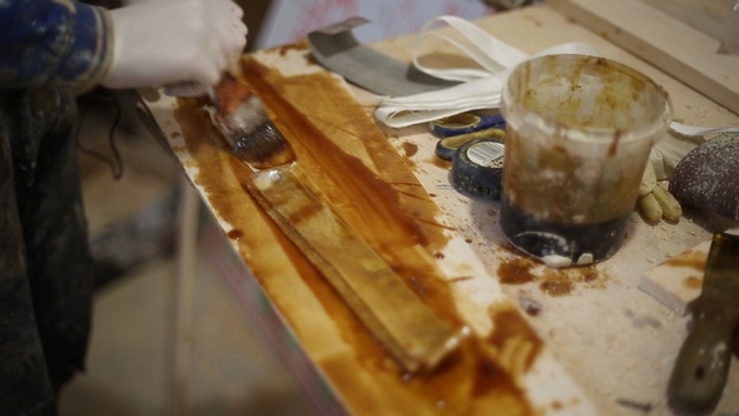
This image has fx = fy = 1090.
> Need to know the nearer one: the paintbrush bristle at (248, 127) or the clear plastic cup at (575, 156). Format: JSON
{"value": "clear plastic cup"}
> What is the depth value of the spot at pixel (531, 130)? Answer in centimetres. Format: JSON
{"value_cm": 73.0}
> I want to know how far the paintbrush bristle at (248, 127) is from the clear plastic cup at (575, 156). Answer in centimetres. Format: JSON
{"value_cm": 27.0}
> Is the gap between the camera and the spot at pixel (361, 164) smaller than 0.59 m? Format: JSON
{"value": false}
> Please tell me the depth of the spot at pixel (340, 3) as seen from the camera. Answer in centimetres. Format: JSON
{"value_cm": 119.7}
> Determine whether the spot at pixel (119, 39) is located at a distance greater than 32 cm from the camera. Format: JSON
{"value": true}
